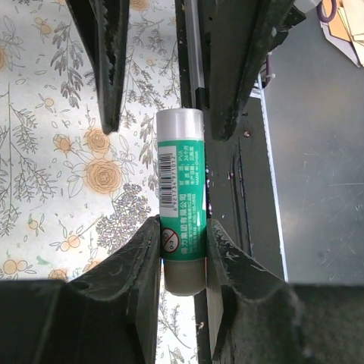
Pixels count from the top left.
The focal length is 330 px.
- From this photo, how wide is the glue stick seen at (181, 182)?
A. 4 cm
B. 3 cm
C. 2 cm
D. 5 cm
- C
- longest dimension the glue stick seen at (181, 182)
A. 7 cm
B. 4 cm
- A
